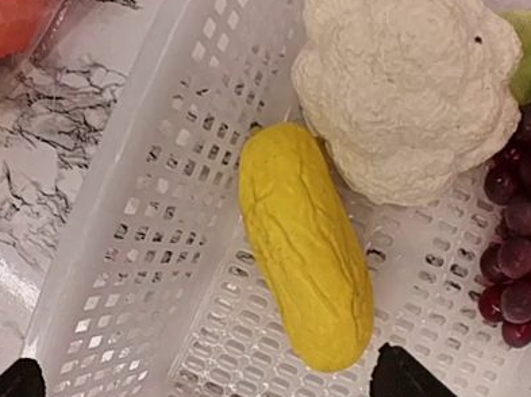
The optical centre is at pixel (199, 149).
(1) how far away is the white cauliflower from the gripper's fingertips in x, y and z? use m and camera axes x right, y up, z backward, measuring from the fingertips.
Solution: (0.078, 0.083, -0.073)
